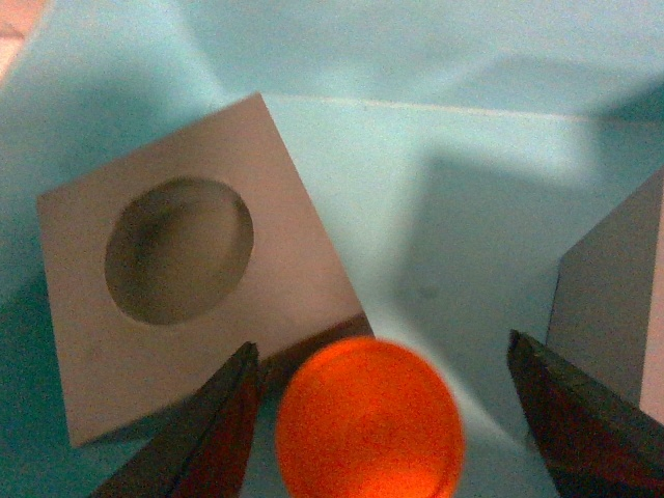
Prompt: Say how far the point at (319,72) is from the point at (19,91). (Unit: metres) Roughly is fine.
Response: 0.14

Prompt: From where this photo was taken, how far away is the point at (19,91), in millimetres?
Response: 151

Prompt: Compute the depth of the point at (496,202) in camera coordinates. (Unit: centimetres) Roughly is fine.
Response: 21

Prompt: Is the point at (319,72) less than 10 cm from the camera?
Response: Nope.

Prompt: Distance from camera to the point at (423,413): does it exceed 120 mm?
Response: Nope.

